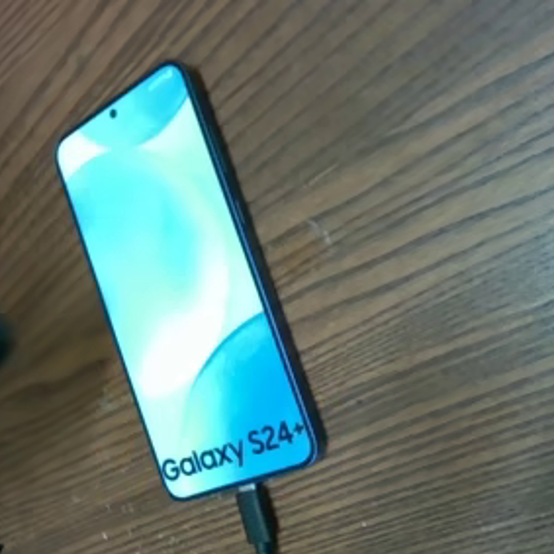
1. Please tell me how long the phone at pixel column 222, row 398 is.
About 0.157 meters.
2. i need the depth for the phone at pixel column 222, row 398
About 0.240 meters.
